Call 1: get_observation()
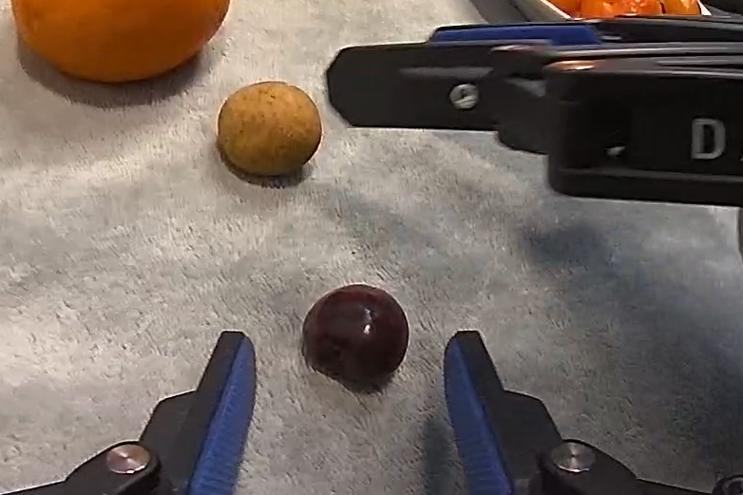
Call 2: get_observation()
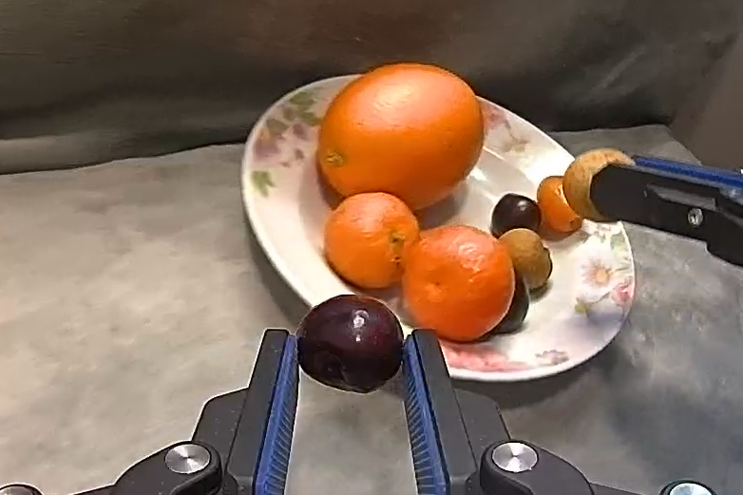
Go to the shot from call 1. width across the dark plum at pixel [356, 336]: 2.4 centimeters.
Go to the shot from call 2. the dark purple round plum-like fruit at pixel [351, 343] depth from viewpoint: 11.5 centimeters.
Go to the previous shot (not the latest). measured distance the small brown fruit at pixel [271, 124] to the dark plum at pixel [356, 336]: 6.2 centimeters.
